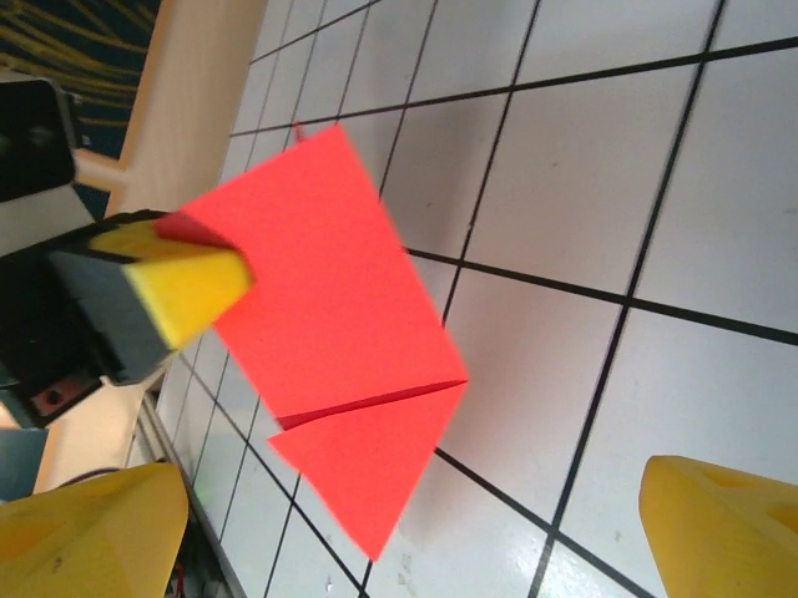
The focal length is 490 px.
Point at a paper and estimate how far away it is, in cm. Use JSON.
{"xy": [342, 345], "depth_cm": 18.4}
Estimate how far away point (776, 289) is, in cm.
15.9
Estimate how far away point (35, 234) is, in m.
0.20
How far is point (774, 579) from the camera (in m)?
0.06
